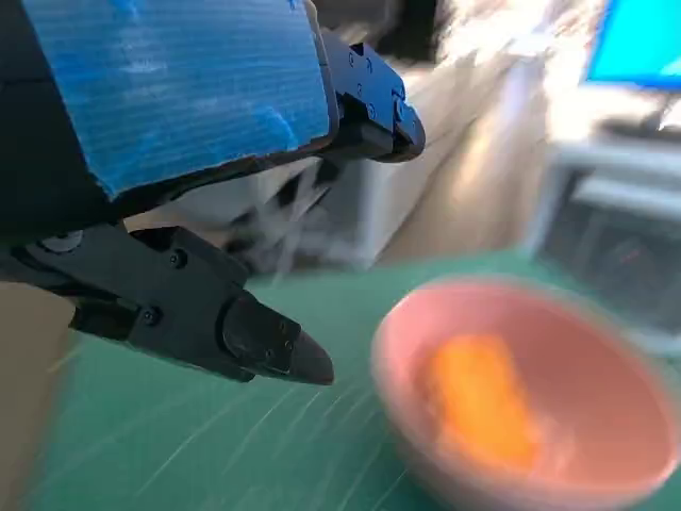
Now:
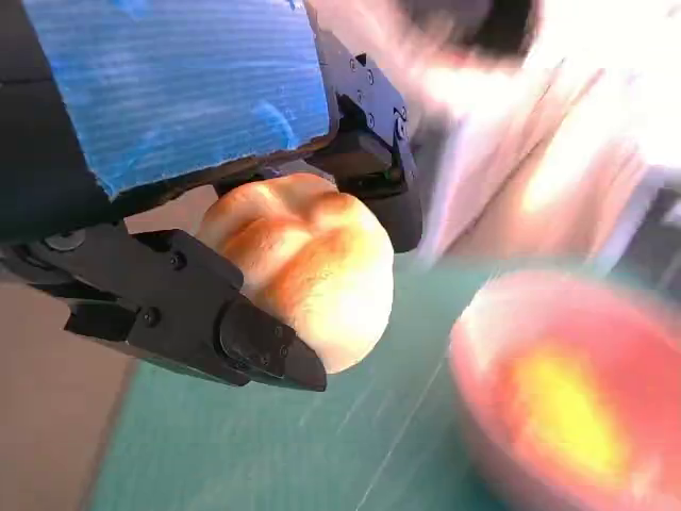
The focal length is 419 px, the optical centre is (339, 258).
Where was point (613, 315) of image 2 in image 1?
[540, 304]
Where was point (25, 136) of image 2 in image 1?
on the gripper
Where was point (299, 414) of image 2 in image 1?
[257, 435]
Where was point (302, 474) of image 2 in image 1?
[265, 493]
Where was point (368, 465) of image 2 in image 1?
[329, 475]
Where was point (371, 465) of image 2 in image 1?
[332, 475]
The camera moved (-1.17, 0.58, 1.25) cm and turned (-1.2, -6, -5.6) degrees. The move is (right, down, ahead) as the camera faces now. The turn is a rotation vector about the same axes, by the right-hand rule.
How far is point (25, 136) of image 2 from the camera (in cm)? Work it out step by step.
Same point in image 1: it moves with the camera, so can't triangulate
Depth ≈ 5.0 cm
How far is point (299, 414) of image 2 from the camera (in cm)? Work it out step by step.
Same point in image 1: (257, 435)
Lens distortion: small
Corrected for the turn = (257, 435) rotated by (1.2, 6, 5.6) degrees = (286, 415)
Parallax in x = 286 - 299 = -13 px
Pixels from centre = 286 - 339 = -53 px
Depth = (focal length × move right - pixels from centre × move ahead) / parallax = (419 × (-1.17) - (-53) × 1.25) / (-13) = (-490.23 - (-66.25)) / (-13) = -423.98 / (-13) = 32.6 cm
